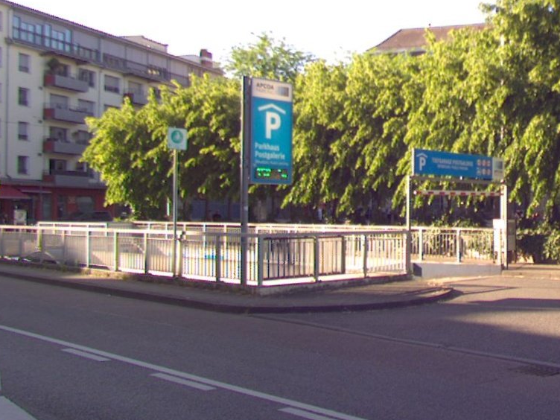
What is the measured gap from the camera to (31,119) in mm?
68736

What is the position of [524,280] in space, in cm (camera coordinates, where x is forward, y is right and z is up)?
(1735, 592, -169)

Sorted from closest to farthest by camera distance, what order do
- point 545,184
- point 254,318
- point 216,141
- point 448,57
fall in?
1. point 254,318
2. point 545,184
3. point 448,57
4. point 216,141

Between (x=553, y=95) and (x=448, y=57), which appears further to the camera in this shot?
(x=448, y=57)

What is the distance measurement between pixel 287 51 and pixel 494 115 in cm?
3707

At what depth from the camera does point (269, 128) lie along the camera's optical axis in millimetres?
14825

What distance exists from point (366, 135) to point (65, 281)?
1247 cm

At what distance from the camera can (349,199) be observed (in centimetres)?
2787

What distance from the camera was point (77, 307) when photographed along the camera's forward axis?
44.9 feet

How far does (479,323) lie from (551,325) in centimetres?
104

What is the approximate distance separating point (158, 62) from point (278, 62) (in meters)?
31.5

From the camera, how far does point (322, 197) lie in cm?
3012

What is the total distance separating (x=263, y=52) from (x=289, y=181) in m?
38.9

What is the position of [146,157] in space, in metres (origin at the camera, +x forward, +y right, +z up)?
(35.46, -5.81, 2.30)

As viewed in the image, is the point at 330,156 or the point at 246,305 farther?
the point at 330,156

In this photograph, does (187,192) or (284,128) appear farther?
(187,192)

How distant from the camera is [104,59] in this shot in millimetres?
76246

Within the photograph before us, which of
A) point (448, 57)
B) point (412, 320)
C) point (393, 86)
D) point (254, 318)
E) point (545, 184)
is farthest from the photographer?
point (393, 86)

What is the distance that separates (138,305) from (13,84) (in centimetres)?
5732

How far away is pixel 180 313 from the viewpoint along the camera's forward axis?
12.9m

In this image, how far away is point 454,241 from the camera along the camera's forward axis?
77.5 ft

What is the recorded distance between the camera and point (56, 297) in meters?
15.7

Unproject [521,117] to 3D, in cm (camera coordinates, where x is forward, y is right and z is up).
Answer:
(1865, 629, 237)
